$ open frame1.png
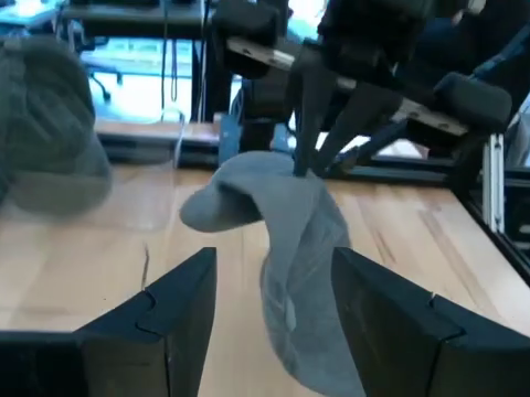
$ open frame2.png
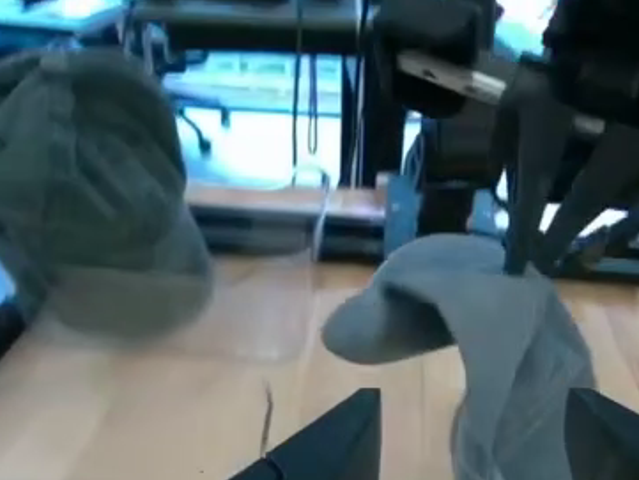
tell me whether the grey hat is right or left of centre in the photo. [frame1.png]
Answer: Left.
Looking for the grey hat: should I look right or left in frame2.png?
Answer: Left.
